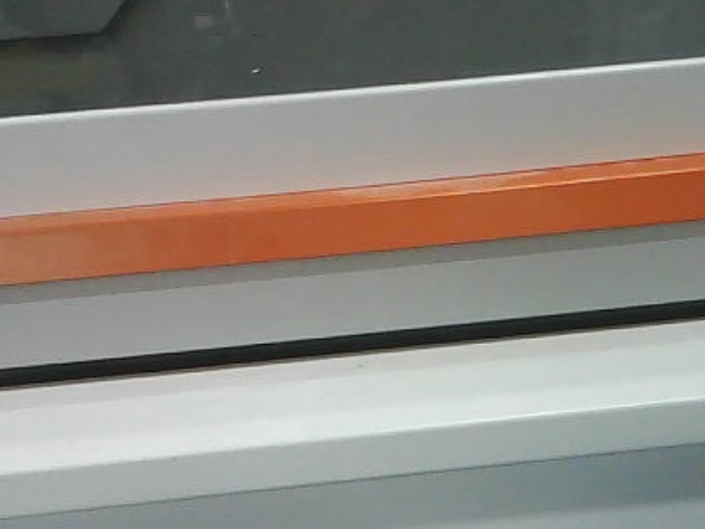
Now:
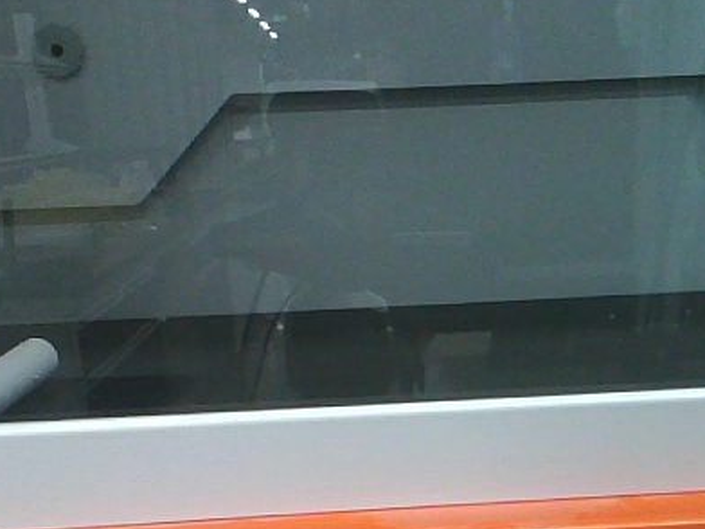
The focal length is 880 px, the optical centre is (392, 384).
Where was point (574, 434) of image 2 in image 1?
[513, 106]
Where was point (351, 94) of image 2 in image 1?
out of view
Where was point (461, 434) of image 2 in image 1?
[412, 109]
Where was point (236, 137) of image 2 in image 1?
out of view
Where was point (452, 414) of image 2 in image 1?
[403, 89]
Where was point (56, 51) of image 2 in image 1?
out of view
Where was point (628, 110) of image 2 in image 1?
out of view
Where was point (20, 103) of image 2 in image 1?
out of view
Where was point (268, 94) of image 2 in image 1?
out of view
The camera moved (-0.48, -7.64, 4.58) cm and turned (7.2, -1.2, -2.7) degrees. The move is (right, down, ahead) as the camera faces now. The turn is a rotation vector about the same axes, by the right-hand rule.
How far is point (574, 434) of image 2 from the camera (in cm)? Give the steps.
Same point in image 1: (513, 106)
Lens distortion: small
Corrected for the turn = (513, 106) rotated by (-7.2, 1.2, 2.7) degrees = (538, 229)
Parallax in y = 229 - 434 = -205 px
Pixels from centre = 229 - 384 = -155 px
Depth = (focal length * move down - pixels from centre * move ahead) / parallax = (880 * (-7.64) - (-155) * 4.58) / (-205) = (-6723.2 - (-709.9)) / (-205) = -6013.3 / (-205) = 29.3 cm
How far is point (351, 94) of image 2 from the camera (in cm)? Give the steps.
Same point in image 1: out of view, so can't triangulate
Depth ≈ 94.0 cm
